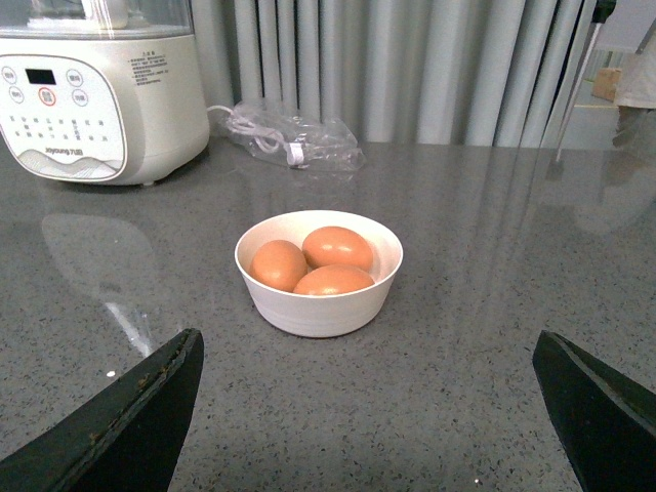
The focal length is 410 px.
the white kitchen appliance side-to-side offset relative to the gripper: 24.3 cm to the left
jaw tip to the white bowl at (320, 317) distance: 15.9 cm
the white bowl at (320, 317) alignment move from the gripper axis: 1.4 cm to the left / 9.5 cm down
